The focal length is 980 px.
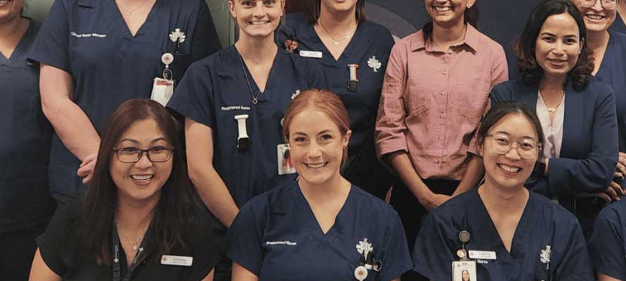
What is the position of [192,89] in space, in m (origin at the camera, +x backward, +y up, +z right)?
(-3.07, 0.16, -0.36)

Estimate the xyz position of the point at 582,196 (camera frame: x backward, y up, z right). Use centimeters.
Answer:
(-300, -17, 84)

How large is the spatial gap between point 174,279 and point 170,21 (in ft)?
3.31

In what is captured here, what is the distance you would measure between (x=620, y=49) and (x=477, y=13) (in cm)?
54

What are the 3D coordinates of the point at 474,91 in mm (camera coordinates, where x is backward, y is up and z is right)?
(-3102, 157, 516)

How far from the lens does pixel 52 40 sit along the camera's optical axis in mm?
3254

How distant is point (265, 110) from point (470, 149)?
0.65m

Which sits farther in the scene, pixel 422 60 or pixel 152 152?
pixel 422 60

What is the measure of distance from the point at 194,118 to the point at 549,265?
3.84 ft

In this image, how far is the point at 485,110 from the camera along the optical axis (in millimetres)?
3108

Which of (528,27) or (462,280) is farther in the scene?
(528,27)

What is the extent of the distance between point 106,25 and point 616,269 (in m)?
1.77

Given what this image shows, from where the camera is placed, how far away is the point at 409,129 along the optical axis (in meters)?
3.13

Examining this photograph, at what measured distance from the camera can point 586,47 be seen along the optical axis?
3.01 meters

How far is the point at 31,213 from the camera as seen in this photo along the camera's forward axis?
3.33m

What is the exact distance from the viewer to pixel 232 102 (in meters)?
3.06

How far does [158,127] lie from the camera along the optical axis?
8.69 ft

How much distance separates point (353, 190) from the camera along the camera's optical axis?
2689 millimetres

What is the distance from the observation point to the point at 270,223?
265 cm

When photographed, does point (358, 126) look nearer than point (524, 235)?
No

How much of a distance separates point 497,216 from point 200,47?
123cm
